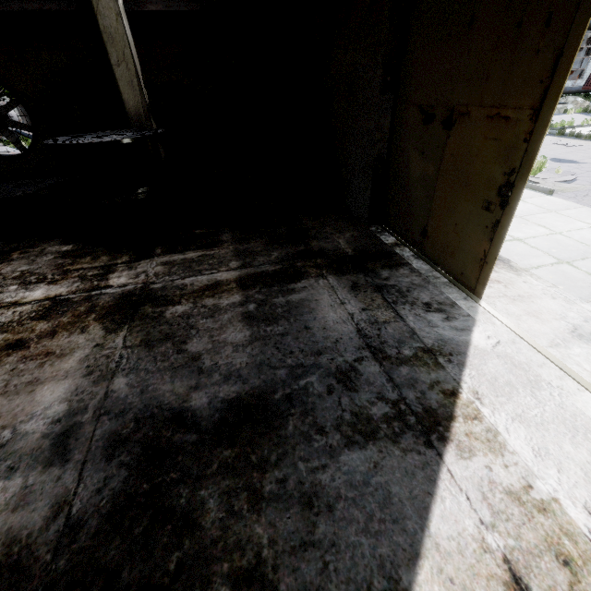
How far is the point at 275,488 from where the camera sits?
215cm

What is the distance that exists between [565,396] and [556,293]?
99.7 inches

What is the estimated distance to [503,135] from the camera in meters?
3.11

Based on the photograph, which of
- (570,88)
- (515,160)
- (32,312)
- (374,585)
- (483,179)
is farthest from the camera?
(570,88)

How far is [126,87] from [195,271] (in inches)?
187

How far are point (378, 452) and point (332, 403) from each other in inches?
21.5

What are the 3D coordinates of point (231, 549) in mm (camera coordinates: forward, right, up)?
(1879, -408, -1618)

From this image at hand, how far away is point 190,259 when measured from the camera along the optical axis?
5.14 meters

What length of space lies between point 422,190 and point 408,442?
3698mm

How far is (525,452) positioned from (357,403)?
1298 millimetres

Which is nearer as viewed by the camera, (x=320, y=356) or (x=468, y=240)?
(x=320, y=356)

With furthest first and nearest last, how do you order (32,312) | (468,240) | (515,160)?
(32,312), (468,240), (515,160)

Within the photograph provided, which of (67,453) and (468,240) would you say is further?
(468,240)

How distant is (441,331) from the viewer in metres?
3.40

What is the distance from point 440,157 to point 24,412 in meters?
5.59

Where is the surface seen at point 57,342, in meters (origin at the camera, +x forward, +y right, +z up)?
(3.56, -2.87, -0.56)

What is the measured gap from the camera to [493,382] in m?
2.80

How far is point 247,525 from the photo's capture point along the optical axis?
6.49 feet

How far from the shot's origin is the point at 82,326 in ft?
12.4

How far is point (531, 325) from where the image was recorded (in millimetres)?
3506

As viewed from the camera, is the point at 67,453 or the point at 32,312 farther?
the point at 32,312

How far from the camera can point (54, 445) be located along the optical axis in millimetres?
2500

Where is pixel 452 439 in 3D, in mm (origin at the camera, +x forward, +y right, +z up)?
(2387, 1272, -1160)
